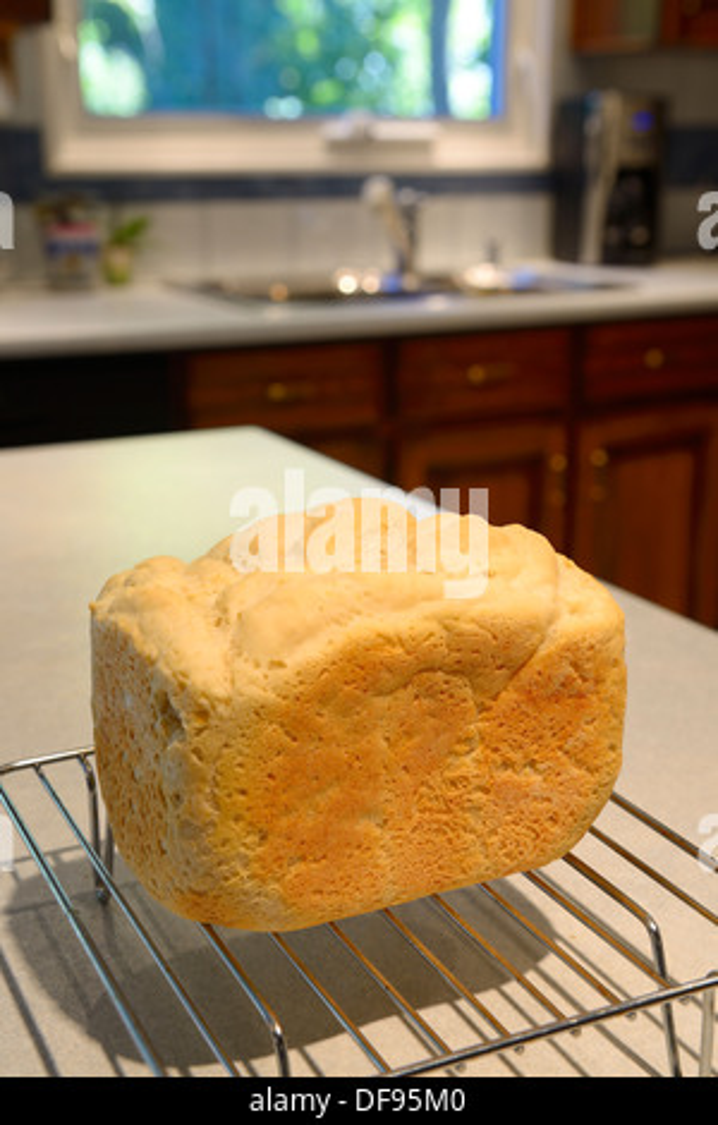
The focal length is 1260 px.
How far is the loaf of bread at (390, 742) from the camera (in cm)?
57.7
